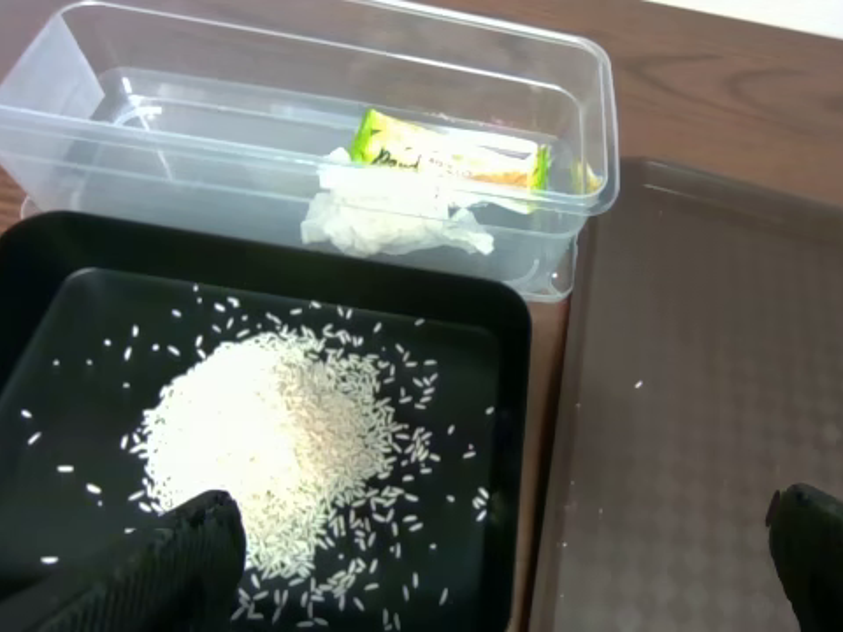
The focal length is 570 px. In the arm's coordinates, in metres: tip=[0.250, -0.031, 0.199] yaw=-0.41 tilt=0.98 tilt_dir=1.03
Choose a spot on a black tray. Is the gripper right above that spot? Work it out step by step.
Black tray: at (83, 278)
Spot straight below the gripper: (416, 594)
Offset right in the picture ≈ -0.200 m
Offset up in the picture ≈ 0.156 m
Picture right, in the arm's axes = (cos(yaw), sin(yaw)) = (cos(-0.41), sin(-0.41)) = (0.917, -0.399)
Picture up, in the arm's axes = (-sin(yaw), cos(yaw)) = (0.399, 0.917)
Move = offset right · picture right + offset up · picture up = -0.200 · (0.917, -0.399) + 0.156 · (0.399, 0.917) = (-0.121, 0.223) m
Target = tip + move = (0.250, -0.031) + (-0.121, 0.223) = (0.129, 0.192) m
Distance to move = √((-0.121)² + 0.223²) = 0.254 m
Lined up (within 0.02 m)? 0.254 ≥ 0.02, so no
